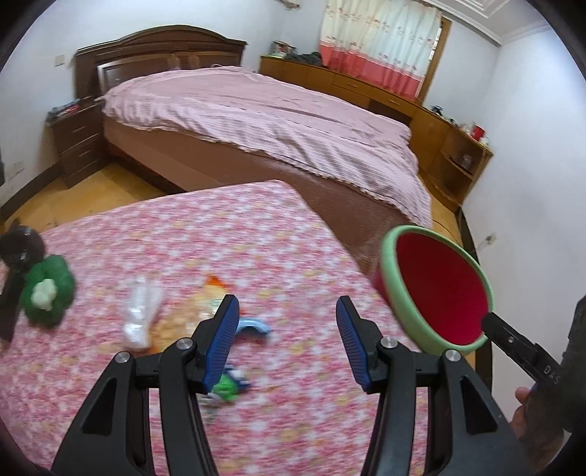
Input: Check whether the distance from the camera to pixel (336, 275) exceeds 100 mm.
Output: yes
Input: What distance separates pixel (433, 129) from pixel (192, 80)?
Output: 2538 mm
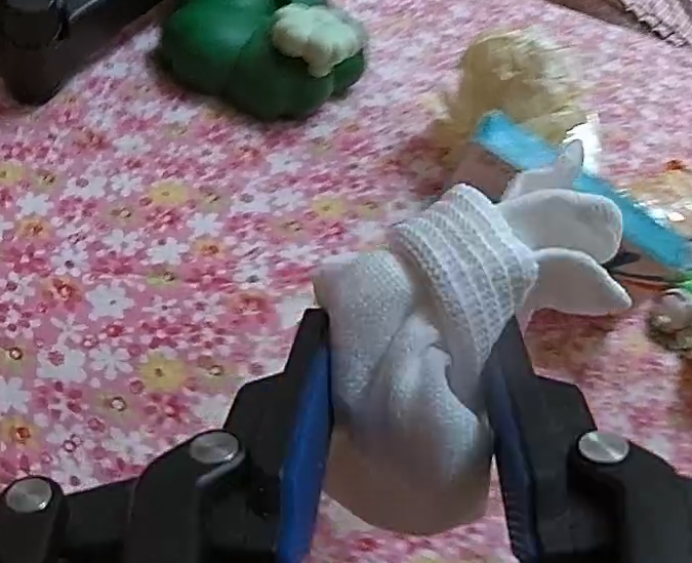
Input: Check whether the distance from the camera to pixel (200, 269) exceeds 100 mm.
Output: yes
Input: What distance separates pixel (200, 269) from pixel (506, 16)?
Output: 277 mm
